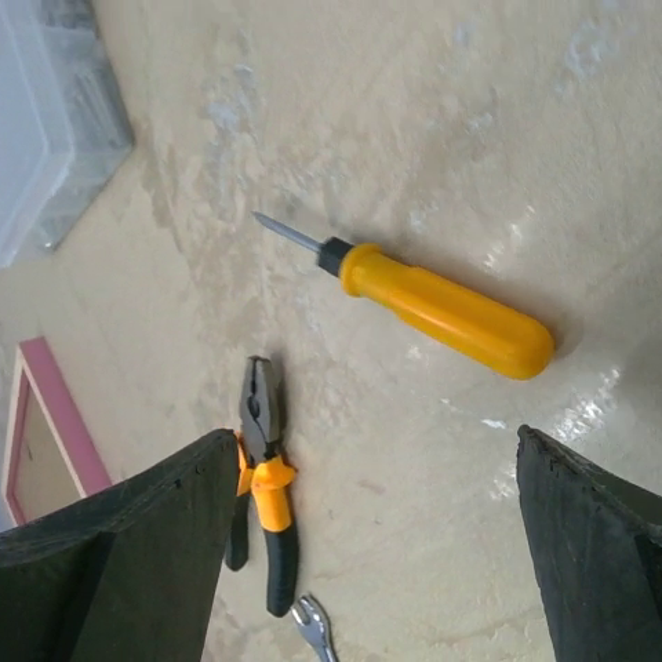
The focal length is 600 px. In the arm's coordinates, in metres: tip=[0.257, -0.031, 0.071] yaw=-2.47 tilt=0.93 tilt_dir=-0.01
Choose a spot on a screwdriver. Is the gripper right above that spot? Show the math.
Screwdriver: at (453, 313)
Going straight down, the gripper lands at: (502, 390)
Gap right in the picture ≈ -0.007 m
Gap up in the picture ≈ 0.025 m
Picture right, in the arm's axes = (cos(yaw), sin(yaw)) = (cos(-2.47), sin(-2.47)) = (-0.783, -0.622)
Picture up, in the arm's axes = (-sin(yaw), cos(yaw)) = (0.622, -0.783)
Move = gap right · picture right + gap up · picture up = -0.007 · (-0.783, -0.622) + 0.025 · (0.622, -0.783) = (0.021, -0.015) m
Goal = tip + move = (0.257, -0.031) + (0.021, -0.015) = (0.278, -0.046) m
Distance to move = √(0.021² + (-0.015)²) = 0.026 m
Lined up (within 0.02 m)? 0.026 ≥ 0.02, so no
